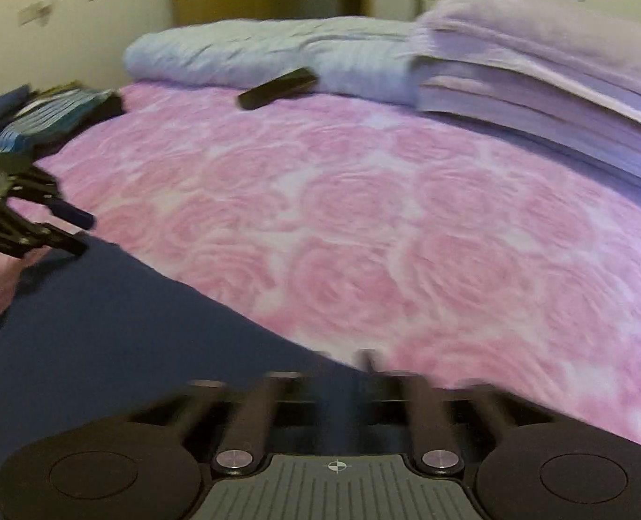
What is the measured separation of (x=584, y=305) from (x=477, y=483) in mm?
313

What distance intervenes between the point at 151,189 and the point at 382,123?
0.376 meters

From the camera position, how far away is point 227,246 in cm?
35.0

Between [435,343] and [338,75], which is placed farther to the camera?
[338,75]

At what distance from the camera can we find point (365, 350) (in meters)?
0.253

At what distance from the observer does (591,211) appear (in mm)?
364

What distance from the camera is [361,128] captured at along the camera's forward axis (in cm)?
53.5

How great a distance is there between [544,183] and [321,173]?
0.313 meters

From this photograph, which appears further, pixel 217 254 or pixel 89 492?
pixel 217 254

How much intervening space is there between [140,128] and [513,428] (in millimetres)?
737

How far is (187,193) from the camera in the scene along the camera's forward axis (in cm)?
43.3

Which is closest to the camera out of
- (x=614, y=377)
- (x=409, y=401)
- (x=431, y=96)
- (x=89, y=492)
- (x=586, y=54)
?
(x=89, y=492)

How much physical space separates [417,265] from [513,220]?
0.148 meters

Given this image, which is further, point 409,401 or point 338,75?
point 338,75

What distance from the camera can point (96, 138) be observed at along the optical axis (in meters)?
0.585

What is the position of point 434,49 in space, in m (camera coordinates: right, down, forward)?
(0.179, -0.343, 0.473)

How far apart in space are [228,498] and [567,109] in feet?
1.848

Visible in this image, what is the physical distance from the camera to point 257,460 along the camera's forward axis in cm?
5.6

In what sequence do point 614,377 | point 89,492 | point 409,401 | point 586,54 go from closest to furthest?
point 89,492 → point 409,401 → point 614,377 → point 586,54

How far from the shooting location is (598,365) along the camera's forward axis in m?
0.218

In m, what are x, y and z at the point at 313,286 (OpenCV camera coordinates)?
(-0.006, 0.023, 0.306)

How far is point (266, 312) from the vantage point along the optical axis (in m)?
0.286

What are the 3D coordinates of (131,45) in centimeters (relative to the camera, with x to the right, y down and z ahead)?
(-60.6, -68.2, 84.0)
